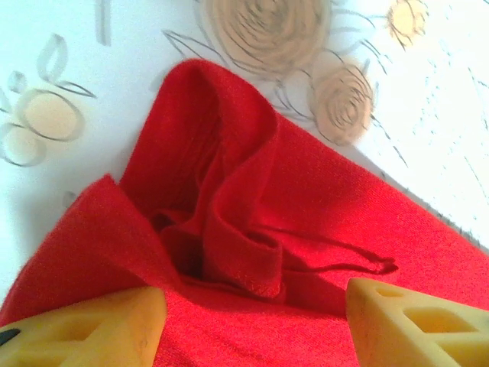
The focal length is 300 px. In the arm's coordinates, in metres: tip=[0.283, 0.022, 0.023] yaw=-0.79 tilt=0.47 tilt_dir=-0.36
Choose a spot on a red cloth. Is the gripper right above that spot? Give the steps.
Red cloth: pixel (233, 213)
Where the gripper would land: (246, 284)
Gap right in the picture ≈ -0.002 m
Gap up in the picture ≈ 0.024 m
Picture right, in the arm's axes = (cos(yaw), sin(yaw)) = (cos(-0.79), sin(-0.79)) = (0.704, -0.710)
Picture up, in the arm's axes = (-sin(yaw), cos(yaw)) = (0.710, 0.704)
Move = gap right * picture right + gap up * picture up = -0.002 * (0.704, -0.710) + 0.024 * (0.710, 0.704) = (0.016, 0.018) m
Target = tip + move = (0.283, 0.022) + (0.016, 0.018) = (0.299, 0.040) m
Distance to move = sqrt(0.016^2 + 0.018^2) = 0.024 m
Lined up (within 0.02 m)? 0.024 >= 0.02, so no
